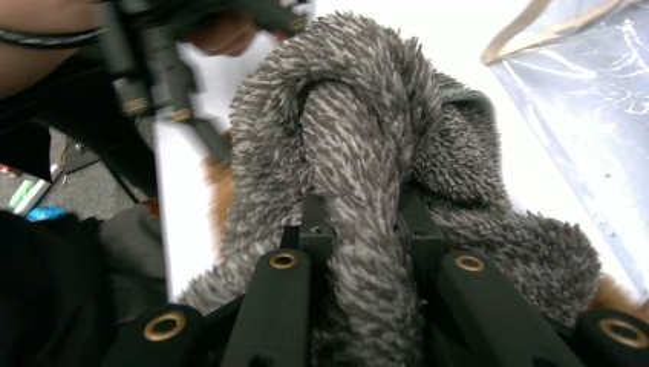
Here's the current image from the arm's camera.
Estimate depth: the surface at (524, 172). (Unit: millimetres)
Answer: The surface at (524, 172) is at a depth of 222 millimetres.
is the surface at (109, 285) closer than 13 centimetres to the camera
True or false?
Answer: False.
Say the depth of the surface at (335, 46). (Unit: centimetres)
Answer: The distance from the camera to the surface at (335, 46) is 8.8 centimetres.
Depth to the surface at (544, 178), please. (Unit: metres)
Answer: Seen from the camera, the surface at (544, 178) lies at a depth of 0.217 metres.
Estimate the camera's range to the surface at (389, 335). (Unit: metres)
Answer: The z-distance from the camera to the surface at (389, 335) is 0.068 metres.
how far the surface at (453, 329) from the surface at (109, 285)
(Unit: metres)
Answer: The real-world distance between the surface at (453, 329) and the surface at (109, 285) is approximately 0.336 metres.
